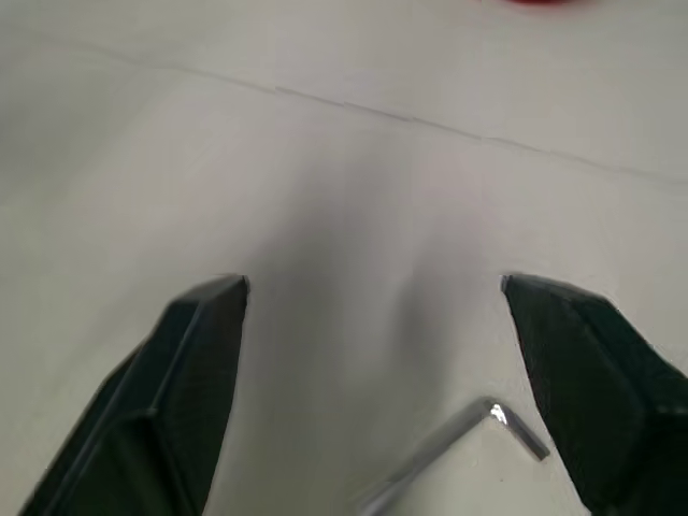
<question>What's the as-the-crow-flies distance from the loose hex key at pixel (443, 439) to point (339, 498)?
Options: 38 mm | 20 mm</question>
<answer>38 mm</answer>
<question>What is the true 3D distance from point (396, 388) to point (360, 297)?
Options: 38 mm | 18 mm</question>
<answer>38 mm</answer>
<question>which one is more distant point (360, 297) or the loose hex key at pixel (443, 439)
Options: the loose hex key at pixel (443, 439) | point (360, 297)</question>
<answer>point (360, 297)</answer>
